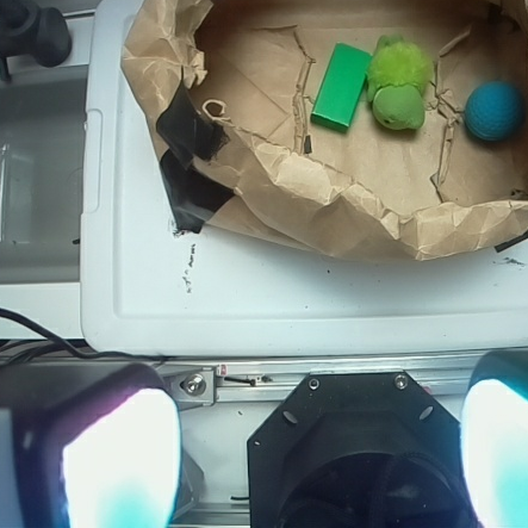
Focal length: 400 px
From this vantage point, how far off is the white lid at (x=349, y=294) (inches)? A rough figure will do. 11 inches.
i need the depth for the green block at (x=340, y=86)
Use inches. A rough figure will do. 11 inches.
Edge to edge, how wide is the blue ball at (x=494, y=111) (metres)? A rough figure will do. 0.04 metres.
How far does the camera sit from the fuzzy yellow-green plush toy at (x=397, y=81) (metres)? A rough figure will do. 0.27 metres.
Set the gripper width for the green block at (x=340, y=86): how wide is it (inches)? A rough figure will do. 1 inch.
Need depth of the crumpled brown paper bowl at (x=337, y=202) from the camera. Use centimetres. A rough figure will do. 19 centimetres.
